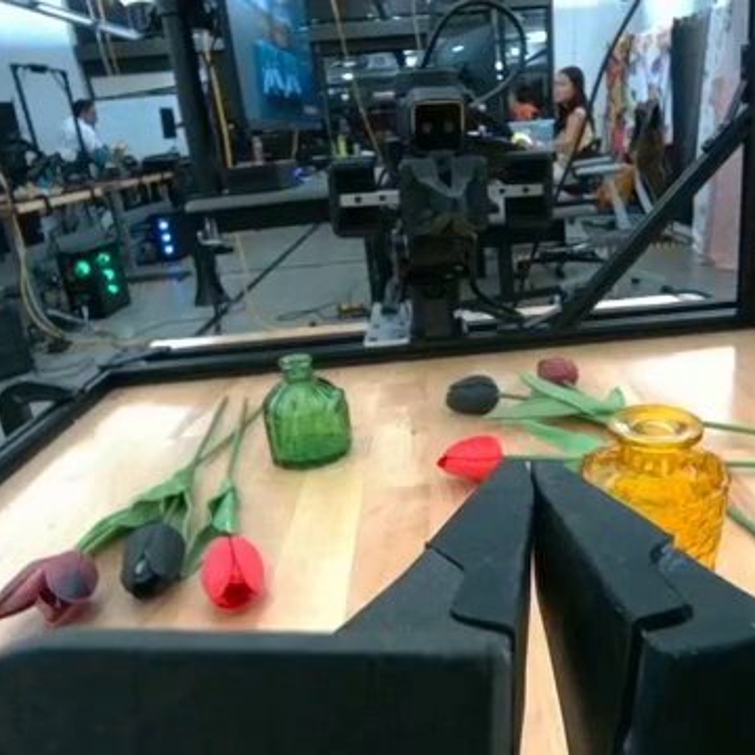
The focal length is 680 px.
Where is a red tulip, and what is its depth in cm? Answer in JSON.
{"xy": [233, 563], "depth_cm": 37.6}
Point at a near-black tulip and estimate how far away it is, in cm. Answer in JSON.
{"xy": [154, 548], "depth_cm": 39.5}
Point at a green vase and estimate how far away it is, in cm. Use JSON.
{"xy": [307, 420], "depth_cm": 52.5}
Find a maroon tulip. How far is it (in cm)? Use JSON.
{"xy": [558, 370], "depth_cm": 62.8}
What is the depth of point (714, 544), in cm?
33.2
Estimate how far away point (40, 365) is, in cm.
379.8
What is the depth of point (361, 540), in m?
0.436
